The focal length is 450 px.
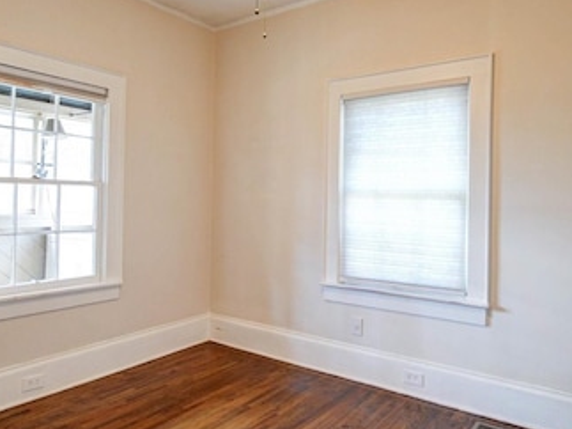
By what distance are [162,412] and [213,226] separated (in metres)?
1.80

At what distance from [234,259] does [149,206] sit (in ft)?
2.96

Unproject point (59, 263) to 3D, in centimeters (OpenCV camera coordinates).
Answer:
(-158, 33, 320)

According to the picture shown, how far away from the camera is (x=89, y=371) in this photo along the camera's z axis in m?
3.32

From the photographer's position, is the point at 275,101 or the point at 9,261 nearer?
the point at 9,261

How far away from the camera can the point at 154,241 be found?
379 centimetres

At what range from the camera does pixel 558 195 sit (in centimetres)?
259

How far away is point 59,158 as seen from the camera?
3142mm

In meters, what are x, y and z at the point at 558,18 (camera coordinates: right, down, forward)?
(1.58, -1.14, 2.55)

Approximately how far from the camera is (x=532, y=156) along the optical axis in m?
2.66

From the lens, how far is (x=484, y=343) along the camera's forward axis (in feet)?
9.37

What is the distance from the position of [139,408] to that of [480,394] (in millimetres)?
2129

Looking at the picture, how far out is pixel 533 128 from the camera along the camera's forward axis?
2652 mm

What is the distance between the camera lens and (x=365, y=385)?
3.29 metres

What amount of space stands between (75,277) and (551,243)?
3131 mm

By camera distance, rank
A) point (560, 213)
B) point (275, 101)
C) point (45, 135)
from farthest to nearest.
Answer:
point (275, 101) → point (45, 135) → point (560, 213)

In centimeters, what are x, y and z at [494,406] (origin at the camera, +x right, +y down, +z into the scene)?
(127, 116, 281)

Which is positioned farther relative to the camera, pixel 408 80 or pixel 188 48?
pixel 188 48

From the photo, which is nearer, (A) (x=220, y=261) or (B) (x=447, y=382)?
(B) (x=447, y=382)

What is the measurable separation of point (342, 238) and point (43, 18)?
8.44ft

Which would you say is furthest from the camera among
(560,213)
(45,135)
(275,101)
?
(275,101)

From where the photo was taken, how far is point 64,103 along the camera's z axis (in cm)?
317

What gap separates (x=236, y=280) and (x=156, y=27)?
2.27m
